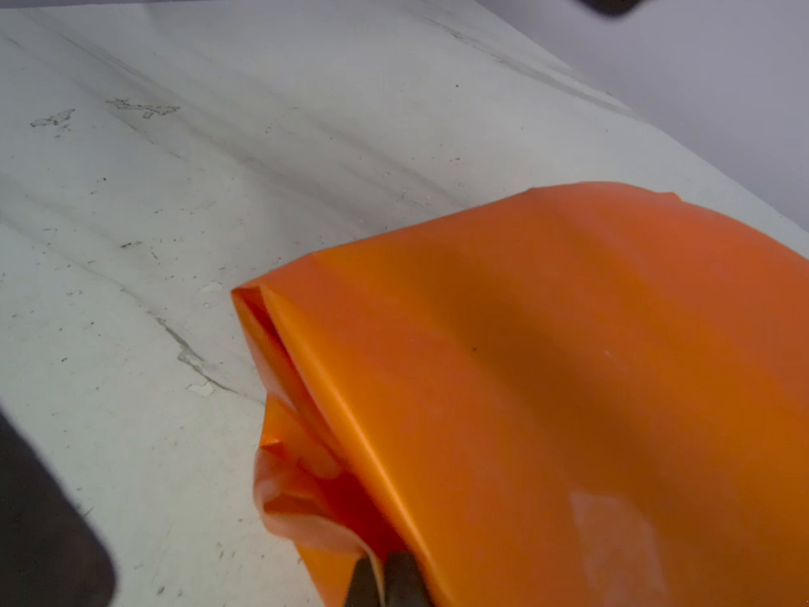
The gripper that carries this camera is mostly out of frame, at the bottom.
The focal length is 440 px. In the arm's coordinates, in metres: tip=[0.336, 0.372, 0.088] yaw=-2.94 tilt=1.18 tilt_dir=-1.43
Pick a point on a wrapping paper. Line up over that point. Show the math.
Wrapping paper: at (606, 388)
Where the gripper would land: (382, 580)
Error right in the picture ≈ 0.058 m
Error up in the picture ≈ 0.042 m
Picture right, in the arm's axes = (cos(yaw), sin(yaw)) = (cos(-2.94), sin(-2.94)) = (-0.980, -0.200)
Picture up, in the arm's axes = (-sin(yaw), cos(yaw)) = (0.200, -0.980)
Move = error right · picture right + error up · picture up = 0.058 · (-0.980, -0.200) + 0.042 · (0.200, -0.980) = (-0.048, -0.053) m
Goal = tip + move = (0.336, 0.372) + (-0.048, -0.053) = (0.288, 0.319) m
Distance to move = √((-0.048)² + (-0.053)²) = 0.072 m
Lined up before the move (within 0.02 m)? 0.072 ≥ 0.02, so no
